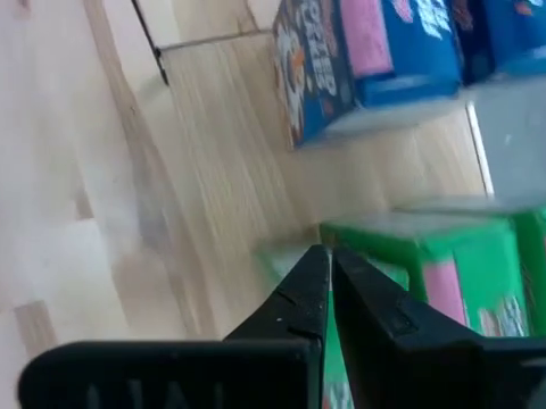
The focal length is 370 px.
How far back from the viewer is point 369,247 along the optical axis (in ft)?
0.518

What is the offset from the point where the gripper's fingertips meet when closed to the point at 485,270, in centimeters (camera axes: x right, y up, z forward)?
(5.6, -0.5, 1.6)

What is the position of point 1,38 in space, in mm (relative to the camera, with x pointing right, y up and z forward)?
(-175, 108, 253)

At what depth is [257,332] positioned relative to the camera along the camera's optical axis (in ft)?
0.200

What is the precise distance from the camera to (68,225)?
10.25 inches

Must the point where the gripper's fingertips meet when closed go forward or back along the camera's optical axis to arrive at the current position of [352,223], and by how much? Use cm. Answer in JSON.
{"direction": "forward", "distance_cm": 9.4}

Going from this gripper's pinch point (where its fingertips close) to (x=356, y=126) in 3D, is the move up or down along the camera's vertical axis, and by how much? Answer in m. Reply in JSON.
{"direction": "up", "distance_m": 0.055}

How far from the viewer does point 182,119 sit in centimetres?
22.9

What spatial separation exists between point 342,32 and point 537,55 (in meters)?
0.072

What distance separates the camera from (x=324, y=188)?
24.2 centimetres

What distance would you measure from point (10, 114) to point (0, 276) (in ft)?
0.349

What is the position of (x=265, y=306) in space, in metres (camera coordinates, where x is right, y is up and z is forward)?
(-0.001, -0.019, 0.070)

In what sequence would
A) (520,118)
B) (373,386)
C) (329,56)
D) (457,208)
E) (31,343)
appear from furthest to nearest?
(520,118) → (31,343) → (457,208) → (329,56) → (373,386)

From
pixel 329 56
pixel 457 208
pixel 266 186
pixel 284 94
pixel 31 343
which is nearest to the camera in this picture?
pixel 329 56

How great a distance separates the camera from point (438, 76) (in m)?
0.119

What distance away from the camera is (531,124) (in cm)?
130.4

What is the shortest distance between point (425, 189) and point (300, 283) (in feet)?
0.672

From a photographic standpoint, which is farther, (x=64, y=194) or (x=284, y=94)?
(x=64, y=194)

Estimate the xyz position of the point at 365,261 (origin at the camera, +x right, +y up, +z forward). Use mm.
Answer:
(23, -14, 91)

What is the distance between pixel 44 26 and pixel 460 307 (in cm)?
29.6

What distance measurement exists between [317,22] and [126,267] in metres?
0.207

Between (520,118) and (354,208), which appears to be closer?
(354,208)

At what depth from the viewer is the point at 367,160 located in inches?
9.72

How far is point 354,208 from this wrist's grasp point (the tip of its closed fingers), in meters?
0.143

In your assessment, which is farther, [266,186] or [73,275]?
[73,275]

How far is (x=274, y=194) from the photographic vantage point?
0.779 ft

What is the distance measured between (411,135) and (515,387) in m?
0.240
